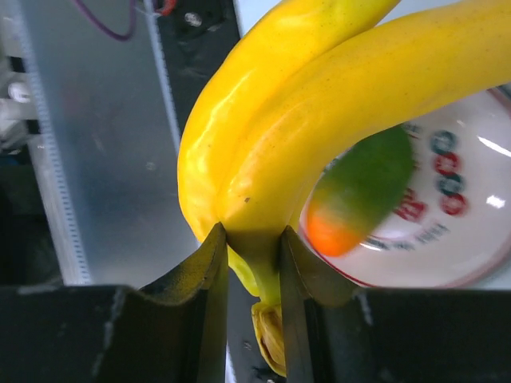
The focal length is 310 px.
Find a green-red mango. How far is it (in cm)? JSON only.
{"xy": [359, 191], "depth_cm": 24.6}
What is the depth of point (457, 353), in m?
0.04
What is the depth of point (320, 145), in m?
0.12
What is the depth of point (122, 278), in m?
0.54
